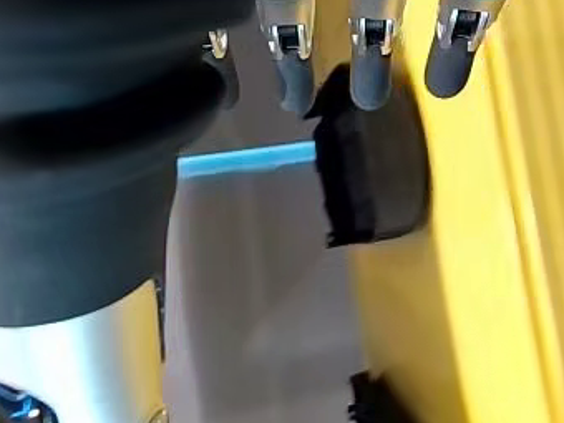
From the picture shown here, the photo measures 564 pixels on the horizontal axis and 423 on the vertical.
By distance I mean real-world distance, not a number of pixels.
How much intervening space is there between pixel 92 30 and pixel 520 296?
18.7cm

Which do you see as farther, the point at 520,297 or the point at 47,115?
the point at 520,297

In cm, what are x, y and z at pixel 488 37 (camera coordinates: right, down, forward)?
(7.7, -6.5, 18.5)

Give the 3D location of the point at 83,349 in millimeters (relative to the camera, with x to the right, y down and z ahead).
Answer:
(-24, 17, 70)

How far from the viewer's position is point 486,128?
196 mm

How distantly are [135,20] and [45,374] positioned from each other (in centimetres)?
4.6

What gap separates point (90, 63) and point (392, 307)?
38.9 cm

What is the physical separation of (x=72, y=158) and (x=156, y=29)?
1.5 cm

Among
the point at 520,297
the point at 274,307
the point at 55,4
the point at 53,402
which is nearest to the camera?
the point at 55,4

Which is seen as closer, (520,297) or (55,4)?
(55,4)

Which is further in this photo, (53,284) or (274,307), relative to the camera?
(274,307)

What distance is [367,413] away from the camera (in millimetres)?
451

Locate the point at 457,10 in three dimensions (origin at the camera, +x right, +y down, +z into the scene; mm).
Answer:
(45, -51, 127)

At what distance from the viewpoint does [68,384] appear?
72mm

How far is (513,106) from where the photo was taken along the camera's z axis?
182 millimetres

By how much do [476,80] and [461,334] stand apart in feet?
0.45

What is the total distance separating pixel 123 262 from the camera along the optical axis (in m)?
0.07

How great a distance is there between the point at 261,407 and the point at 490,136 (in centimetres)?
86.8

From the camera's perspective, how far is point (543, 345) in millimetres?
187

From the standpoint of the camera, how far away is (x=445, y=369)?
0.995 feet

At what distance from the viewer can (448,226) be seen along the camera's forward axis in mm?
261

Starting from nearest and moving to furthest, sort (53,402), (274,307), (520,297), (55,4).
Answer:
(55,4)
(53,402)
(520,297)
(274,307)

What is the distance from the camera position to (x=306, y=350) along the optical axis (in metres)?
0.96
